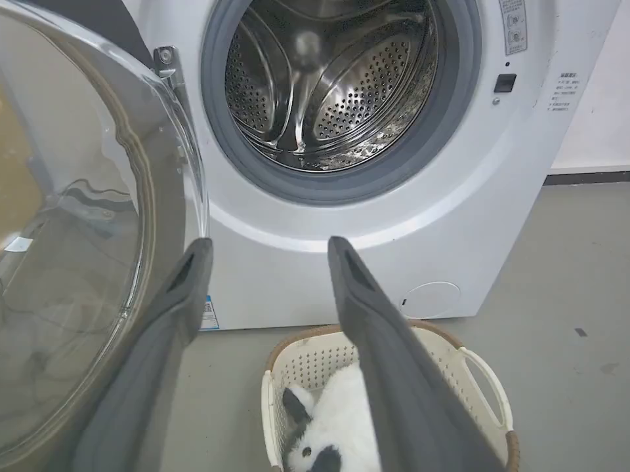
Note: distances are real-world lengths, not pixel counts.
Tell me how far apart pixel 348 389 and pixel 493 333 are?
38.3 centimetres

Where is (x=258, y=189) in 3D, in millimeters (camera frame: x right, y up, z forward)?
(-84, 69, 468)

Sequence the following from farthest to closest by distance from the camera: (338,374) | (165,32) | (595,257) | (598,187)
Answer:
(598,187)
(595,257)
(338,374)
(165,32)

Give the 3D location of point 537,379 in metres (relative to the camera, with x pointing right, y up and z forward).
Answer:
(0.398, -0.260, 0.618)

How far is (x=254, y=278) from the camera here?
55.4 cm

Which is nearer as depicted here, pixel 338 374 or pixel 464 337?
pixel 338 374

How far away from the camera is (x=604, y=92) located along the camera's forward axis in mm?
959

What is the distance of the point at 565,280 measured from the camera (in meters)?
0.806

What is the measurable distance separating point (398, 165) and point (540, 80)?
0.623ft

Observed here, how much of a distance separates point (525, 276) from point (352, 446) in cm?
62.8

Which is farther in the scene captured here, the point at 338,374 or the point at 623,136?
the point at 623,136

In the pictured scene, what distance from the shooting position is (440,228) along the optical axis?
0.525 meters

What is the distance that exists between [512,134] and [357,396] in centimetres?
41.2

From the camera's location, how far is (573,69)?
391mm

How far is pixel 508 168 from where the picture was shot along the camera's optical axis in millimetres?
470

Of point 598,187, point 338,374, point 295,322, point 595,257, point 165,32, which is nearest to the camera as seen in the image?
point 165,32

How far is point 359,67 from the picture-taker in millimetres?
736

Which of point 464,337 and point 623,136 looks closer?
point 464,337

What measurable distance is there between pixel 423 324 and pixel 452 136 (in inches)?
11.13

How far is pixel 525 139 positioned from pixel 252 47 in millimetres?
546

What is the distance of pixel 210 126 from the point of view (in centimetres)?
40.2

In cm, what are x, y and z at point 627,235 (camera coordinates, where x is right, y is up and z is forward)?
(84.8, 0.3, 93.4)

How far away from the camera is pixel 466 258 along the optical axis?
0.575 m
